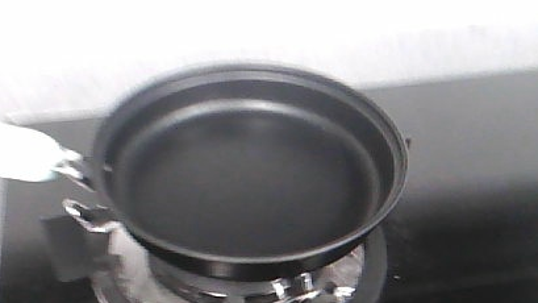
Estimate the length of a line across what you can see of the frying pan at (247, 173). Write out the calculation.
Actual span ≈ 17.0 cm
Opposite edges: (63, 173), (404, 173)
Apparent span = 404 − 63 = 341 px
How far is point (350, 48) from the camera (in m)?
0.59
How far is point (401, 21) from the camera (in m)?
0.62
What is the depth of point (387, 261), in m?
0.40
